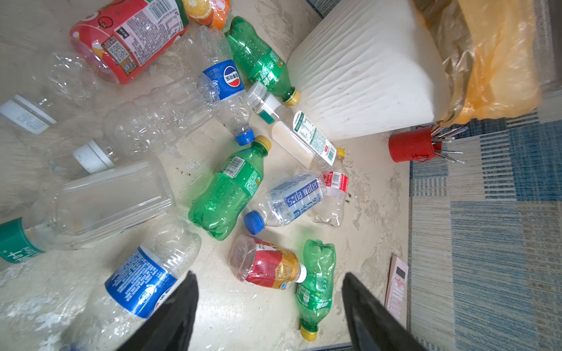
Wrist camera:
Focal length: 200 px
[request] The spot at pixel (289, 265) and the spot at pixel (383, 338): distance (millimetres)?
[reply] 253 mm
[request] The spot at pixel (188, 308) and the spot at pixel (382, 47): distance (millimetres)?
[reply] 314 mm
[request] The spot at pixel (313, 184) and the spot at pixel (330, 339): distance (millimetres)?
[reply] 322 mm
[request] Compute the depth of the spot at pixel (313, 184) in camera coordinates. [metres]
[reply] 0.349 m
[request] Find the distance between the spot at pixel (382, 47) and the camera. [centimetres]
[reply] 24.9 cm
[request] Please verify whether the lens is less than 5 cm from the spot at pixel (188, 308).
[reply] Nope
